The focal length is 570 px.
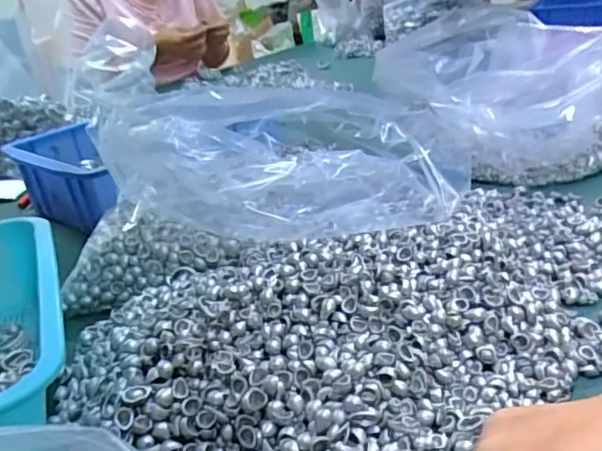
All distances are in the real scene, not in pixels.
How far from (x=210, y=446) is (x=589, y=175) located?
1.567 feet

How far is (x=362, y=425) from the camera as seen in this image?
31.1cm

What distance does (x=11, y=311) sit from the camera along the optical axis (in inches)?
19.17

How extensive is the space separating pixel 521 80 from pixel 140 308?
50.4 cm

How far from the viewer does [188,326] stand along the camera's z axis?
14.47 inches

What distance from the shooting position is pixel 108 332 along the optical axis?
1.314 ft

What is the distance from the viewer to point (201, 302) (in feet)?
1.250

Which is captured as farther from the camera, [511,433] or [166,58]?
[166,58]

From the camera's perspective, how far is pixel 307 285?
38.9 centimetres

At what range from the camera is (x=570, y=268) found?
0.429 m

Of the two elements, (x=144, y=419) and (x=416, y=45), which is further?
(x=416, y=45)

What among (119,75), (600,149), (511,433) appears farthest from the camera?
(119,75)

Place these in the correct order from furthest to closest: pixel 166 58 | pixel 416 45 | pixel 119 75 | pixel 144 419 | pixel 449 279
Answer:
pixel 166 58, pixel 119 75, pixel 416 45, pixel 449 279, pixel 144 419

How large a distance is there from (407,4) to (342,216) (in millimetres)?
855

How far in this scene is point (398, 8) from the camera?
1222mm

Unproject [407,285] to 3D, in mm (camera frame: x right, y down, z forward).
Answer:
(73, 42, 388)

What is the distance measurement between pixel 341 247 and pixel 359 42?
106.3 centimetres

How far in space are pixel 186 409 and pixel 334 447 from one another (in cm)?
8.7

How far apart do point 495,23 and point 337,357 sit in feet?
1.935

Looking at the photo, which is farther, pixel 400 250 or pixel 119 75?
pixel 119 75

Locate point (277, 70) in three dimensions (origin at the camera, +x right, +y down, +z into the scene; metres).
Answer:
(-0.051, -0.331, 1.214)

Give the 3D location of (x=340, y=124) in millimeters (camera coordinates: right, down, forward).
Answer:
(41, -105, 588)

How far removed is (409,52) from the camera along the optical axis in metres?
0.762
